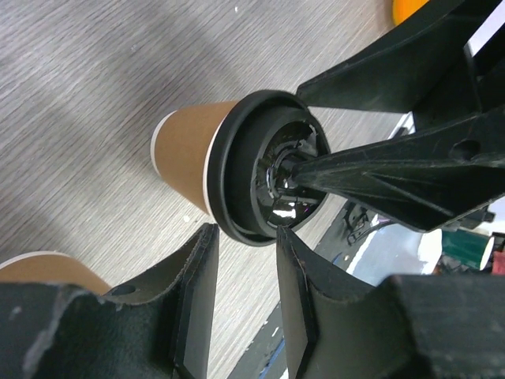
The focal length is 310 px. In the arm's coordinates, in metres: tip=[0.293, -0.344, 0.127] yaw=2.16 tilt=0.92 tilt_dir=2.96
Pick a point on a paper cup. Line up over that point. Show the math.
Paper cup: pixel (226, 154)
Going straight down, the gripper lands at: (232, 223)
Offset right in the image ≈ -0.002 m
Offset up in the image ≈ 0.035 m
Image right, in the arm's axes = (cos(yaw), sin(yaw)) = (cos(2.16), sin(2.16)) = (-0.556, 0.831)
Image up, in the arm's axes = (-sin(yaw), cos(yaw)) = (-0.831, -0.556)
Move = offset right × image right + offset up × image up = -0.002 × (-0.556, 0.831) + 0.035 × (-0.831, -0.556) = (-0.028, -0.021) m
New position = tip + move = (0.293, -0.344) + (-0.028, -0.021) = (0.265, -0.365) m
Length of the move = √((-0.028)² + (-0.021)²) = 0.035 m
Already lined up (within 0.02 m)? 0.035 ≥ 0.02, so no
